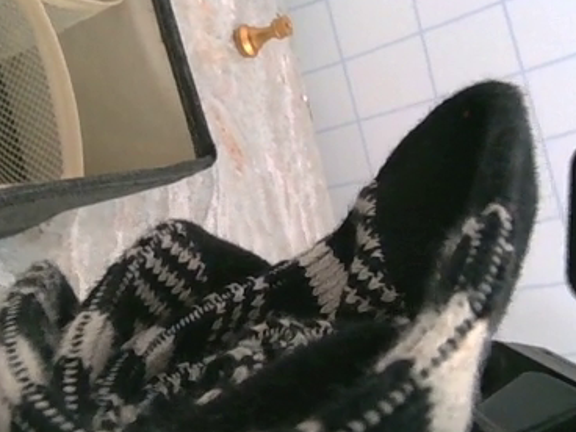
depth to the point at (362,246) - 10.8 cm.
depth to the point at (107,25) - 23.8 cm.
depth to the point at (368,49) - 68.8 cm.
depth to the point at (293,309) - 10.7 cm.
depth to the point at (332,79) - 70.7 cm.
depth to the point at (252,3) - 57.1 cm.
